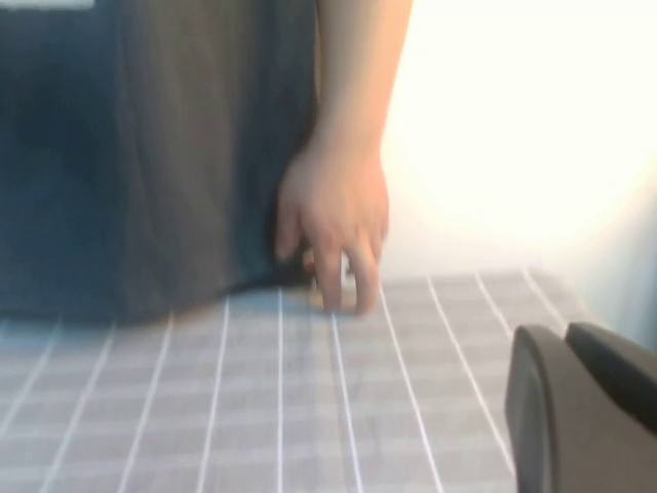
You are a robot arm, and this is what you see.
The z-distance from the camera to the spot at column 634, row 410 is 8.0 cm.
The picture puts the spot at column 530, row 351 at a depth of 10.6 cm.
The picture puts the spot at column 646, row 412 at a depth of 7.9 cm.
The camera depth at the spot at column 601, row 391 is 8.4 cm.
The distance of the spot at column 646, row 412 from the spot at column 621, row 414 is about 0.4 cm.
